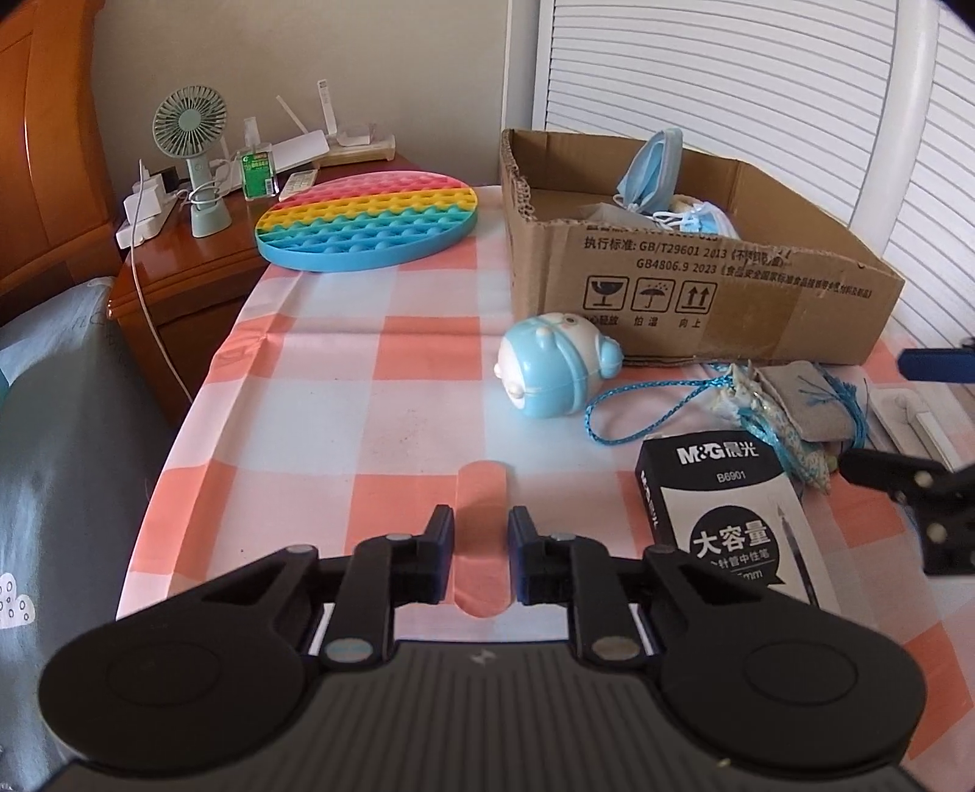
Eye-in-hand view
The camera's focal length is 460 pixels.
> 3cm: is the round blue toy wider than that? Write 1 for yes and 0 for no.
1
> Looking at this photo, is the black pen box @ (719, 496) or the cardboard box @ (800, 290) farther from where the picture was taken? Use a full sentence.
Seen from the camera, of the black pen box @ (719, 496) and the cardboard box @ (800, 290) the further one is the cardboard box.
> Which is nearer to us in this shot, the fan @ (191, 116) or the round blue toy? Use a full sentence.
Of the two, the fan @ (191, 116) and the round blue toy, the one nearest the camera is the round blue toy.
